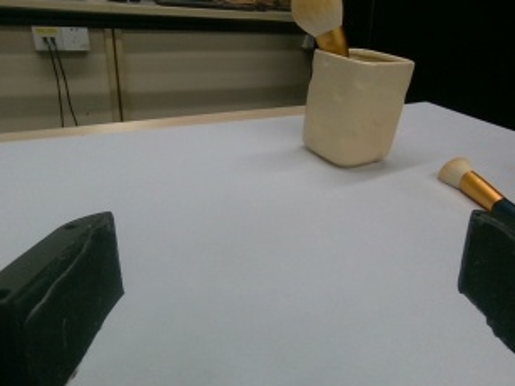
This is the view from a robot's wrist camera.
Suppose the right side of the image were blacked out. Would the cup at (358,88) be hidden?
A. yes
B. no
A
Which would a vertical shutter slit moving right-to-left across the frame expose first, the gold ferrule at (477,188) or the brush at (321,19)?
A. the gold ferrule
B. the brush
A
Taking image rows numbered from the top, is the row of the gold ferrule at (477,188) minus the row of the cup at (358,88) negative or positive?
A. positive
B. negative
A
